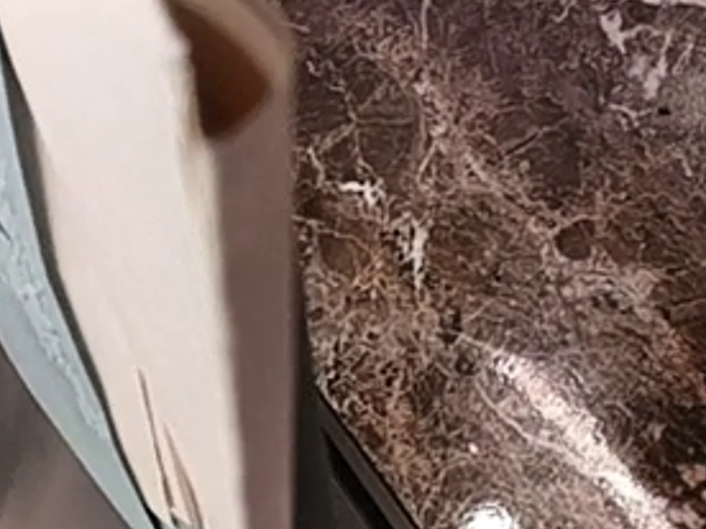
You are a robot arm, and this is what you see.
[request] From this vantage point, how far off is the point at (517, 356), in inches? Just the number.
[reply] 12.9
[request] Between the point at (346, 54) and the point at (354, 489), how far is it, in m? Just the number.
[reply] 0.211
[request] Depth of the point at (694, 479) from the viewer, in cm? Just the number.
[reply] 26.5
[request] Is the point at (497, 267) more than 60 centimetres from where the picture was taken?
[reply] No.
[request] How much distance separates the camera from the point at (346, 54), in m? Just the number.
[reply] 0.433
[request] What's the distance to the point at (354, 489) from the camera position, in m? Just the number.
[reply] 0.375
